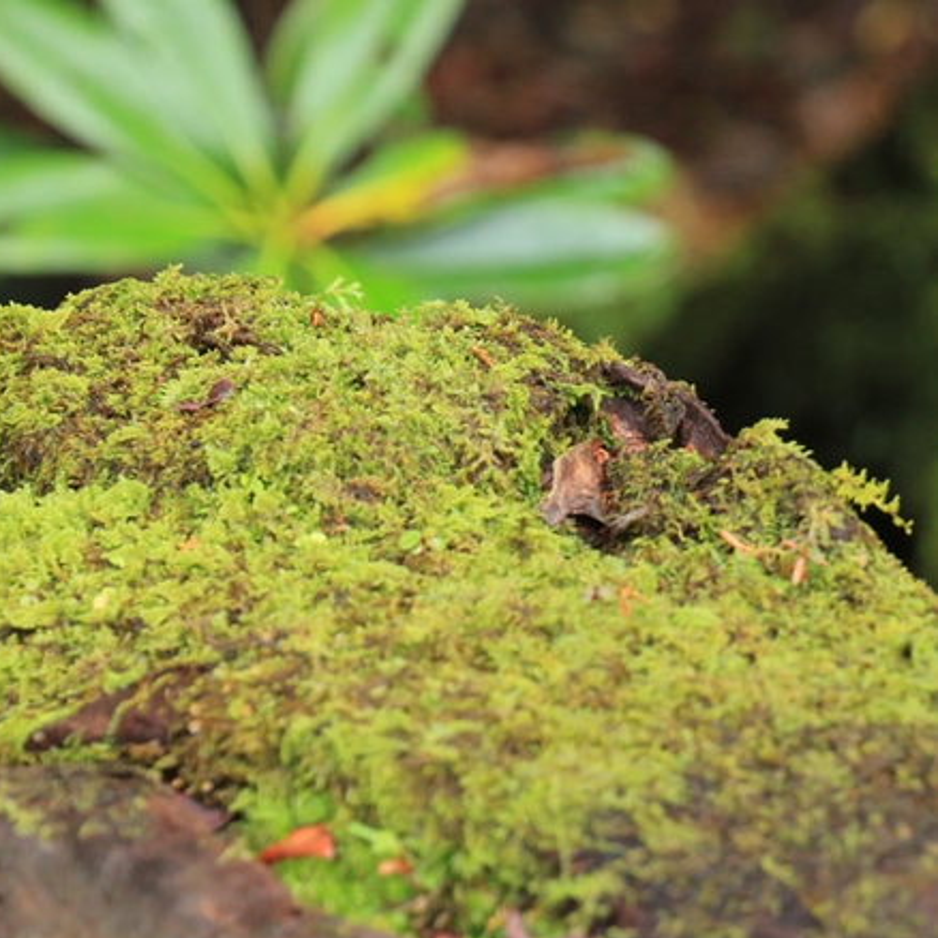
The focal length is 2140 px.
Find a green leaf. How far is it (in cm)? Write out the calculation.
Pixel: (515, 255)
Opposite edges: (352, 264), (673, 247)
Span in pixels = √((673 - 352)² + (264 - 247)²) = 321 px
Real span ≈ 10.5 cm
Distance from the camera = focal length · real span / span in pixels = 2140 · 10.5 / 321 = 70.0 cm
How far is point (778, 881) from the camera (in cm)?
37.6
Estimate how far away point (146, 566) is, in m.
0.45
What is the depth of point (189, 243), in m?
0.69
